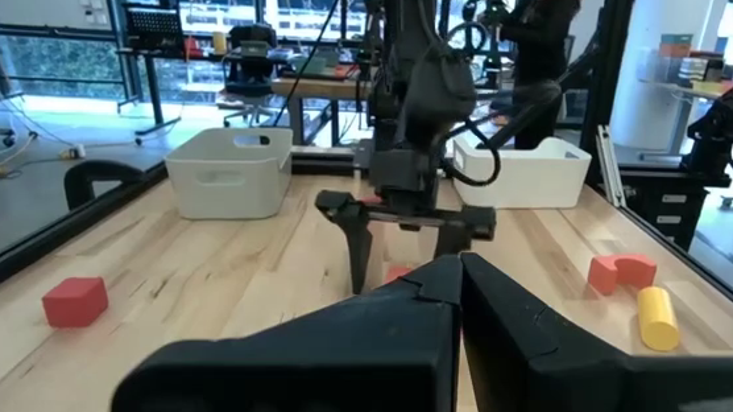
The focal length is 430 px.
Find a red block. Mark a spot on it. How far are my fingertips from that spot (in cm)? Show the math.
Where the fingertips would meet: pixel (458, 273), depth: about 11.0 cm
Red block: pixel (75, 301), depth: about 34.7 cm
Forward = object depth - fingertip depth = 34.7 - 11.0 = 23.7 cm
Right of the fingertips: about -29.1 cm
Down from the fingertips: about 6.6 cm
Distance = sqrt(forward^2 + right^2 + down^2) = sqrt(23.7^2 + (-29.1)^2 + 6.6^2) = 38.1 cm
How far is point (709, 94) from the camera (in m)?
3.327
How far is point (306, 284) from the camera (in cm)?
43.4
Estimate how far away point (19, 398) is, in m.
0.287
